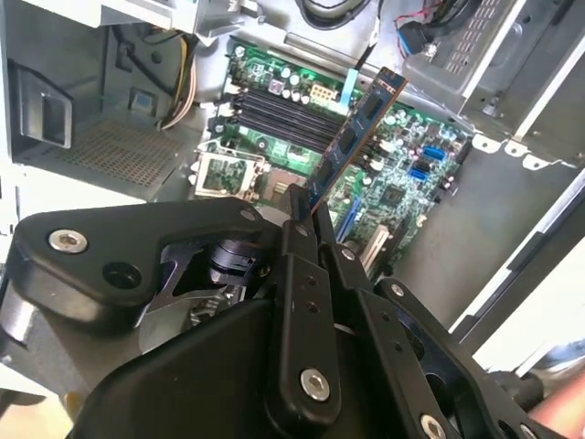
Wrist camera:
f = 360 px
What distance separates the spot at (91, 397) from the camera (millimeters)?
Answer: 52
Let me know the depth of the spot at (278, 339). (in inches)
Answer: 2.8
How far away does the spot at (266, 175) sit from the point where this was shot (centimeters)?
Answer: 37.0
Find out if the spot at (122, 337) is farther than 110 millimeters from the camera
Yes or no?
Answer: no
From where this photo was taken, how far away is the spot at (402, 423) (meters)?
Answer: 0.062
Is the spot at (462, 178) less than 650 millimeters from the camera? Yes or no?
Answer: yes
